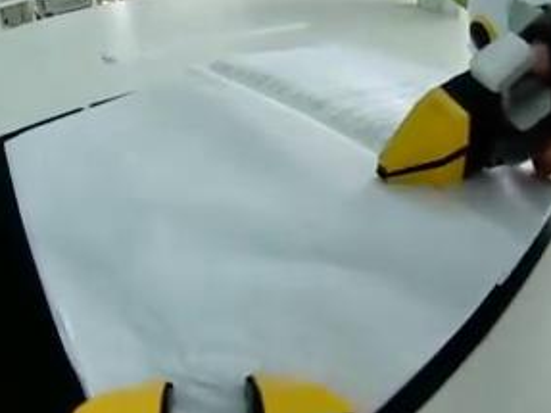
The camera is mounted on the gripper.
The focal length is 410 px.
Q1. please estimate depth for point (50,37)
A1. Point (50,37) is at a depth of 0.580 m.

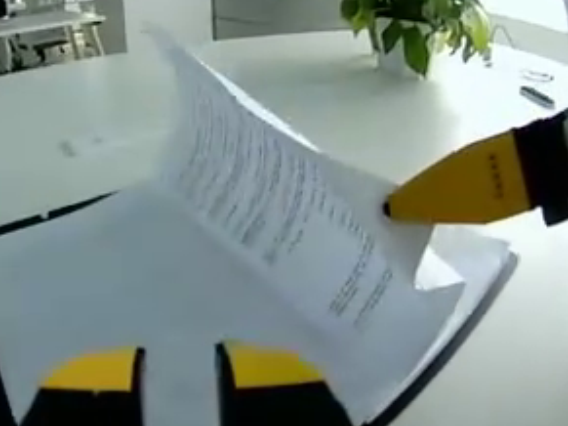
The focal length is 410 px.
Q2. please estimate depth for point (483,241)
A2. Point (483,241) is at a depth of 0.330 m.

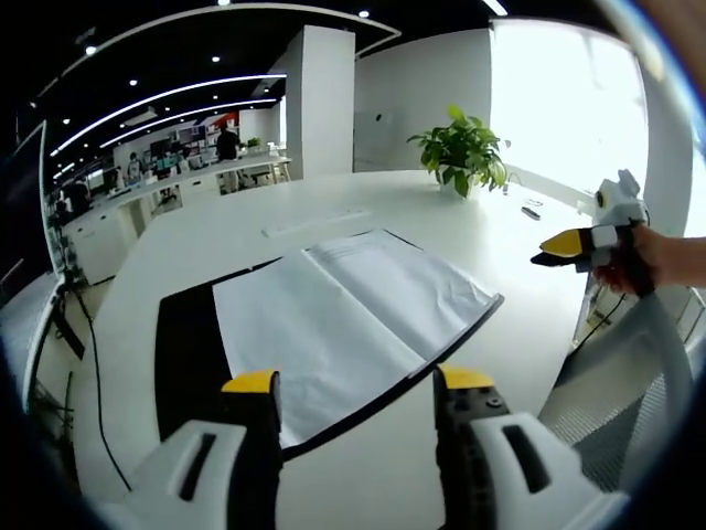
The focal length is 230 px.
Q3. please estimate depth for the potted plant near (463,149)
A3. The potted plant near (463,149) is at a depth of 0.696 m.

